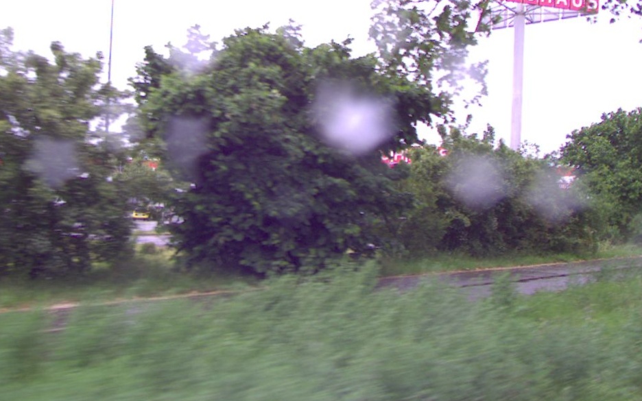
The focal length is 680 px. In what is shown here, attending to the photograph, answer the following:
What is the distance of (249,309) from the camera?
6.82 m

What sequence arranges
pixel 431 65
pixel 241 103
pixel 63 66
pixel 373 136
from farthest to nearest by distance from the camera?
1. pixel 373 136
2. pixel 431 65
3. pixel 241 103
4. pixel 63 66

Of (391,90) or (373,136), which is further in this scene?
(373,136)

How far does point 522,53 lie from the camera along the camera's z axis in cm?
6142

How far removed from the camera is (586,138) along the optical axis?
3300 cm

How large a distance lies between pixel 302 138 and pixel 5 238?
561 centimetres

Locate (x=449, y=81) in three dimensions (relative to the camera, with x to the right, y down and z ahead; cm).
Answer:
(245, -221, 1357)

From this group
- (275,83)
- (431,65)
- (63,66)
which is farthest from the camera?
(431,65)

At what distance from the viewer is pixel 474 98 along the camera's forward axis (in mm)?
13691

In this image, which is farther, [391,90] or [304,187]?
[391,90]

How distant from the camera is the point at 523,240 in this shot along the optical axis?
21568 mm

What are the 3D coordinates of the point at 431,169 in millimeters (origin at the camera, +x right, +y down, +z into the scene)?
(3207, -875, 20654)

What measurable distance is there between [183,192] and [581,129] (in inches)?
1005

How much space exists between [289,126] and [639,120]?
2386 cm

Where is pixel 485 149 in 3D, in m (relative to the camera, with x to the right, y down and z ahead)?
(4.60, -1.38, 19.95)

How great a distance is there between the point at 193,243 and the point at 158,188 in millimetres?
3471

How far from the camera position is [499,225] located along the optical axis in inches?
884

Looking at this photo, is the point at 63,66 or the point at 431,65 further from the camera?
the point at 431,65

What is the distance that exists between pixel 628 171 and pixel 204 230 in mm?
21048

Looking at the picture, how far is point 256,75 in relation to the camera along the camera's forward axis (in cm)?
1171

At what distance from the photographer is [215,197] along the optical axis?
12.7 metres

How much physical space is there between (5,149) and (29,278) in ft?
7.37

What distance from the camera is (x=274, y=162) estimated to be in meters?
13.2
